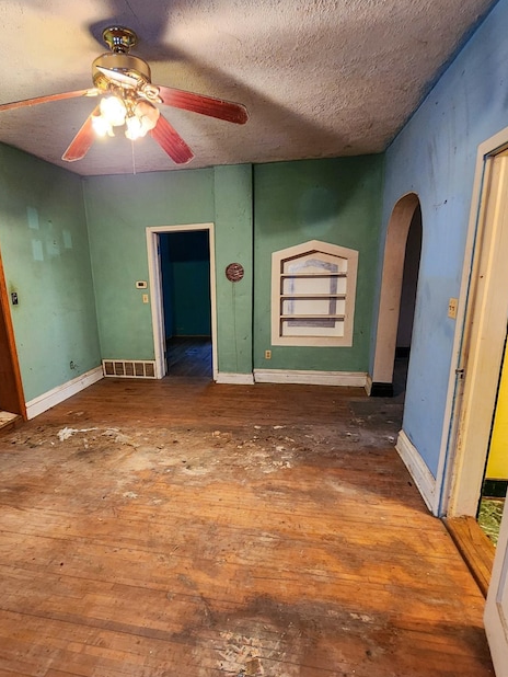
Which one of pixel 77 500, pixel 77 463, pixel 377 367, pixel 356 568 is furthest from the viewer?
pixel 377 367

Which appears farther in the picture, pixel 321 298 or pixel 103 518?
pixel 321 298

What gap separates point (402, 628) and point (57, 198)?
15.9ft

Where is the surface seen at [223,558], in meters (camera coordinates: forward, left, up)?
(1.88, 0.17, -1.20)

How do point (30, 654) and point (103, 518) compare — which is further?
point (103, 518)

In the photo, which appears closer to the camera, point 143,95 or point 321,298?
point 143,95

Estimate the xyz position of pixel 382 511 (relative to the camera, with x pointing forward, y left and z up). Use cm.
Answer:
(234, -80, -111)

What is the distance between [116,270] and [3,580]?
3860mm

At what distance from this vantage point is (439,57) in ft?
7.63

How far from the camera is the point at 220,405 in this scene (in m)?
4.06

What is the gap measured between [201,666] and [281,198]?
4.39 meters

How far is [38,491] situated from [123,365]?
9.04 ft

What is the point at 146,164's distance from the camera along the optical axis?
4.18m

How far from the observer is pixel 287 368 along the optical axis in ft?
15.9

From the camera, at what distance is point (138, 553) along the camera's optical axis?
187cm

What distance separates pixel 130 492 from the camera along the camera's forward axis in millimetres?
2415

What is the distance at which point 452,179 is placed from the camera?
2.35 metres

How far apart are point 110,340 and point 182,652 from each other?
4.23 metres

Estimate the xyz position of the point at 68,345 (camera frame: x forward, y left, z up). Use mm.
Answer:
(4278, 2336, -100)

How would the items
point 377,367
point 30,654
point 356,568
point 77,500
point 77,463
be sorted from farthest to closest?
point 377,367, point 77,463, point 77,500, point 356,568, point 30,654

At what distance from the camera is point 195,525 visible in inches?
83.4

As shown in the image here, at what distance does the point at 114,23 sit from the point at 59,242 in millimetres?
2866

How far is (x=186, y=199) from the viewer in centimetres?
459
